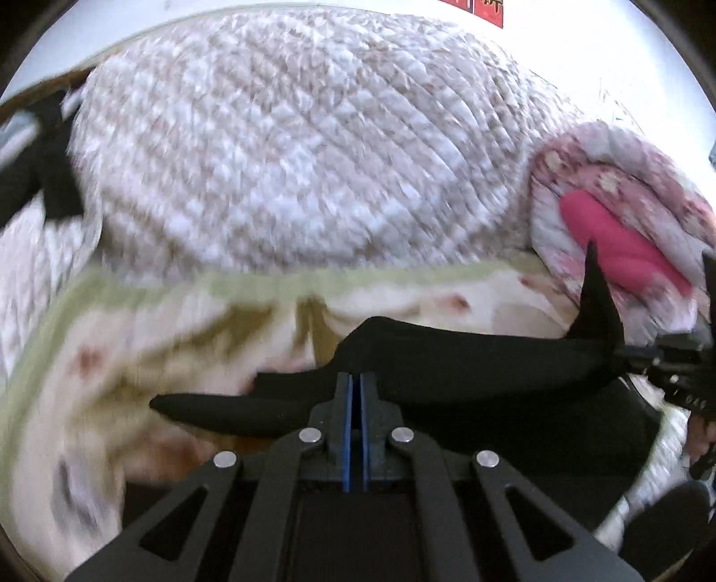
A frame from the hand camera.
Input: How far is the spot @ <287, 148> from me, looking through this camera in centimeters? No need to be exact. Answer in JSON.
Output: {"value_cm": 36}
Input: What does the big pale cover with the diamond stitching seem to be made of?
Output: Quilted fabric
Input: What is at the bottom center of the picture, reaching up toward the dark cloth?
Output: It is a black gripper with two jaws and round silver screws.
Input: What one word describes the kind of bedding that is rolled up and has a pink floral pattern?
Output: Quilt
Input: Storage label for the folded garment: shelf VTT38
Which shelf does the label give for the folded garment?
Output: Shelf VTT38
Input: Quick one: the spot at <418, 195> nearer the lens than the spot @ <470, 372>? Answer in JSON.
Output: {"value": false}
